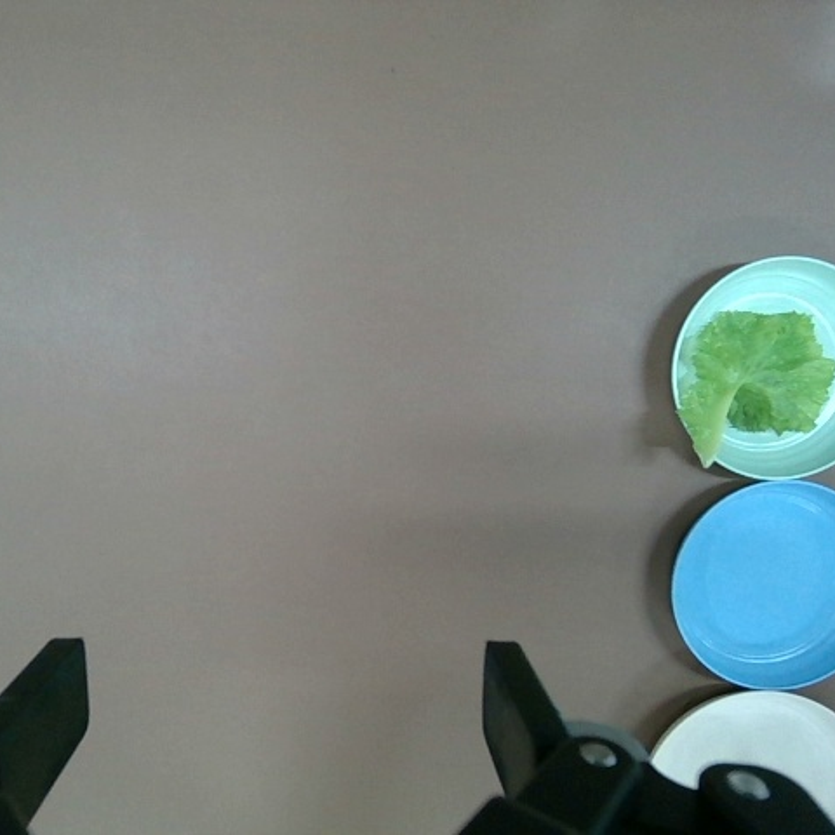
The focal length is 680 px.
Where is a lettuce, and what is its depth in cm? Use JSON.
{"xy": [764, 374], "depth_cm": 59.9}
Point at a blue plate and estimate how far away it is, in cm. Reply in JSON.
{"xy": [776, 573], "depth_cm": 62.8}
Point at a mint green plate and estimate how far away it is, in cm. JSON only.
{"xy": [787, 282], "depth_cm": 59.8}
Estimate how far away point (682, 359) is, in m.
0.61
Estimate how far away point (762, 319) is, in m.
0.60
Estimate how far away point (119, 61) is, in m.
0.59
